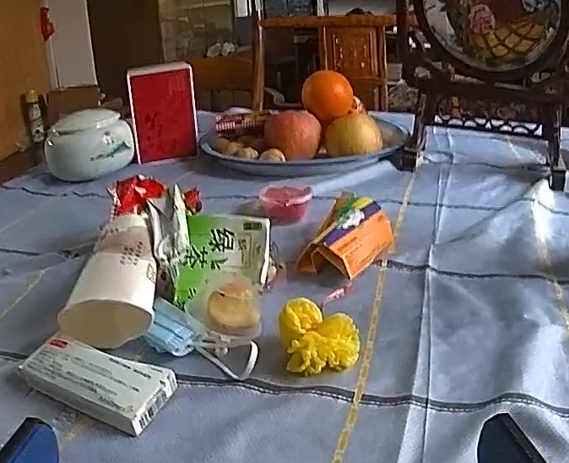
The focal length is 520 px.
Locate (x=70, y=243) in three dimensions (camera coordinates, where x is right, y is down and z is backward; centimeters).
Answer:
(-23.1, 1.0, -53.0)

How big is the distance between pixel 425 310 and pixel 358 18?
1177 mm

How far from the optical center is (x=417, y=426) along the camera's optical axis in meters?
0.274

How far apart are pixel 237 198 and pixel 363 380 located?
34.6cm

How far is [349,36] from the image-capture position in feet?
4.518

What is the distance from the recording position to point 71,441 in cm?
26.9

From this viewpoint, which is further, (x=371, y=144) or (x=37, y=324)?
(x=371, y=144)

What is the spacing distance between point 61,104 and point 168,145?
6.711ft

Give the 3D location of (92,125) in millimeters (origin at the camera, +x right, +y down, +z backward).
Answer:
(-274, -156, -701)

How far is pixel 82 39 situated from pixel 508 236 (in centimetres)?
266.6

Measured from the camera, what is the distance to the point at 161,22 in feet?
8.100

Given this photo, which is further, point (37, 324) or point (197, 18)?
point (197, 18)

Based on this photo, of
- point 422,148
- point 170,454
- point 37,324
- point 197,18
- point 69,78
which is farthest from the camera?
point 197,18

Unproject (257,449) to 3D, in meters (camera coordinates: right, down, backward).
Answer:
(-0.014, 0.119, -0.266)

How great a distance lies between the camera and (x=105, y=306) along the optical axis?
1.043 ft

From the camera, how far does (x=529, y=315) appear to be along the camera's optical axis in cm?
36.2

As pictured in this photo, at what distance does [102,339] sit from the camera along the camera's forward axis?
337 mm

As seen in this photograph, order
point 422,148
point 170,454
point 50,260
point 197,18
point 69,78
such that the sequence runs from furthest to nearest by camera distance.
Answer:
point 197,18, point 69,78, point 422,148, point 50,260, point 170,454

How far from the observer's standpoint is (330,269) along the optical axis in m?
0.445

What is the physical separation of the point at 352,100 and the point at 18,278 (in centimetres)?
49.2

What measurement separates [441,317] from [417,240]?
0.132 m

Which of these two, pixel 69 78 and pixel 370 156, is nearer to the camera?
pixel 370 156

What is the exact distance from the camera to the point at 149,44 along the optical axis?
250.5 cm
